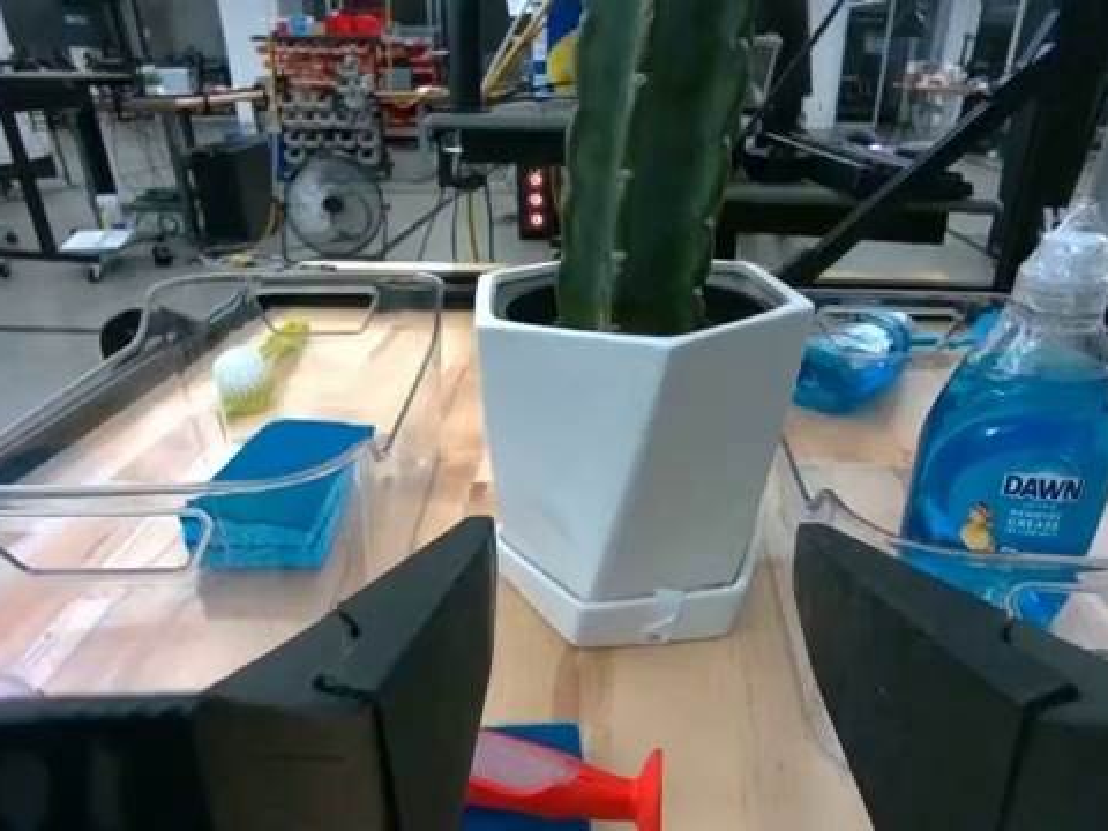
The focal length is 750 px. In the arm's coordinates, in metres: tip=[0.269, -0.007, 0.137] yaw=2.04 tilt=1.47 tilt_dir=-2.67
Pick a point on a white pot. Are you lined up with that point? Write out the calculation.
White pot: pixel (635, 439)
Going straight down, the gripper lands: below the image
Error right in the image ~ 0.008 m
Error up in the image ~ 0.155 m
Image right, in the arm's axes = (cos(yaw), sin(yaw)) = (cos(2.04), sin(2.04)) = (-0.452, 0.892)
Image up, in the arm's axes = (-sin(yaw), cos(yaw)) = (-0.892, -0.452)
Move = error right * image right + error up * image up = 0.008 * (-0.452, 0.892) + 0.155 * (-0.892, -0.452) = (-0.142, -0.063) m
Goal = tip + move = (0.269, -0.007) + (-0.142, -0.063) = (0.127, -0.070) m
Distance to move = sqrt((-0.142)**2 + (-0.063)**2) = 0.155 m
Lined up (within 0.02 m)? 0.155 >= 0.02, so no
